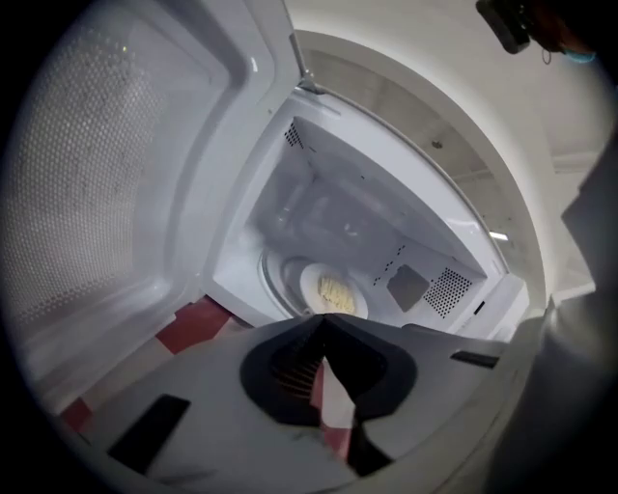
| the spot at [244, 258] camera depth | 18.7 centimeters |
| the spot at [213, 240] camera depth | 11.5 centimeters |
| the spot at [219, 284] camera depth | 13.1 centimeters |
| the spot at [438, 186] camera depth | 9.7 centimeters |
